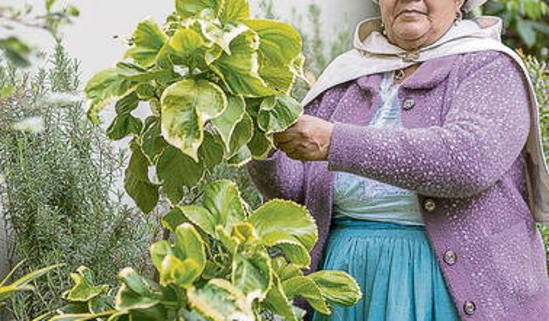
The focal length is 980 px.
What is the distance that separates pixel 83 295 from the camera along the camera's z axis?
193 centimetres

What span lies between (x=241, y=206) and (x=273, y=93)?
0.23 metres

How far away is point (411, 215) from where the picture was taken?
211 centimetres

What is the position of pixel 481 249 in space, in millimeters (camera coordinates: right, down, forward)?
(432, 185, 2039)

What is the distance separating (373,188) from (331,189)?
103 mm

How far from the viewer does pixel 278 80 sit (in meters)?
1.81

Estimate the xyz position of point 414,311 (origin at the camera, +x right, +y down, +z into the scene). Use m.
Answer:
(0.30, 0.32, 2.06)

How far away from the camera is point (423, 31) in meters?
2.20

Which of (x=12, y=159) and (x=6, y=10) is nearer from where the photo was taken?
(x=6, y=10)

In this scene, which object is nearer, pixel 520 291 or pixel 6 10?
pixel 6 10

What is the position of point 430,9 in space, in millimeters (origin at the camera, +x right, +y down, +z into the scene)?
(353, -342, 2199)

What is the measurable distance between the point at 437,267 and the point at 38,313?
91 centimetres

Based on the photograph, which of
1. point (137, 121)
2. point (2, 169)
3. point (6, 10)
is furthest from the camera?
point (2, 169)

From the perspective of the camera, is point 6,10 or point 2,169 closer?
point 6,10

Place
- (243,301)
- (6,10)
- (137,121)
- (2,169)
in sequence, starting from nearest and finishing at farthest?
(6,10) → (243,301) → (137,121) → (2,169)

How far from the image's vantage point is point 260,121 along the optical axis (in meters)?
1.76

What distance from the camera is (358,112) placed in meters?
2.21

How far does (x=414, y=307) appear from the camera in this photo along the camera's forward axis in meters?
2.06

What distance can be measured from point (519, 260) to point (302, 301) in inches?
19.3

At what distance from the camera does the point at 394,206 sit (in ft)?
6.95

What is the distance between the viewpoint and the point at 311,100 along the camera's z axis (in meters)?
2.37

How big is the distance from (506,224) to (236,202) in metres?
0.63

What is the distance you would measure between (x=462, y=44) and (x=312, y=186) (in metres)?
0.46
